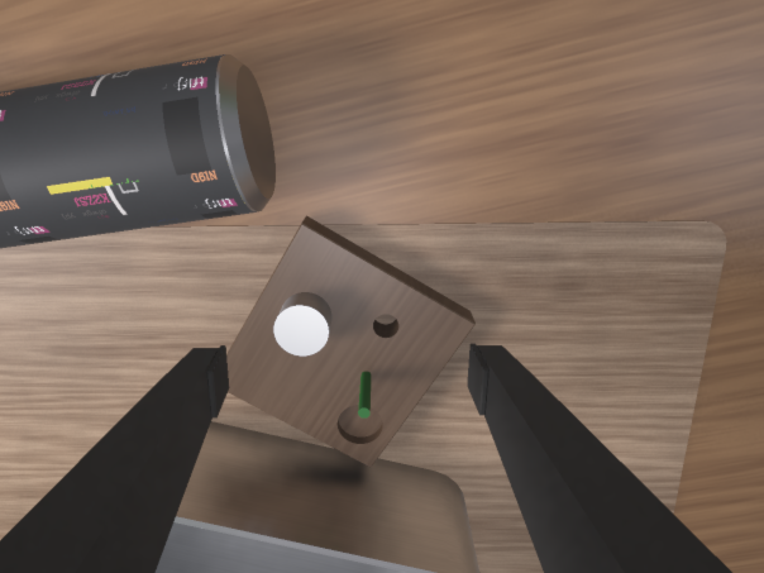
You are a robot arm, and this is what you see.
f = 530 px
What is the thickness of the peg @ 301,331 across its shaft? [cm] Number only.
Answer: 2.1
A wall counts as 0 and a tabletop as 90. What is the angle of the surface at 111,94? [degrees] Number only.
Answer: 45
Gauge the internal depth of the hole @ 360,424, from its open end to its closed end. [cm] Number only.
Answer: 0.5
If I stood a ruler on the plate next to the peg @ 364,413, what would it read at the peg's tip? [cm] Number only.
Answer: 2.8
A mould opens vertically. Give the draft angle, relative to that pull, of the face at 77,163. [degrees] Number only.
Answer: 89
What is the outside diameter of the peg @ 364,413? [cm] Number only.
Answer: 0.4
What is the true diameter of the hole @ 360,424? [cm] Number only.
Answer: 2.0
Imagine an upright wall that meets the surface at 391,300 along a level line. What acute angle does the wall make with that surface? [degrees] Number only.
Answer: 90
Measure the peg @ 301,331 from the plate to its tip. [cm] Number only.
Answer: 1.5
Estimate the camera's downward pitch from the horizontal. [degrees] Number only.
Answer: 70
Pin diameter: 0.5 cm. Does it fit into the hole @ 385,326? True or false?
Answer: true
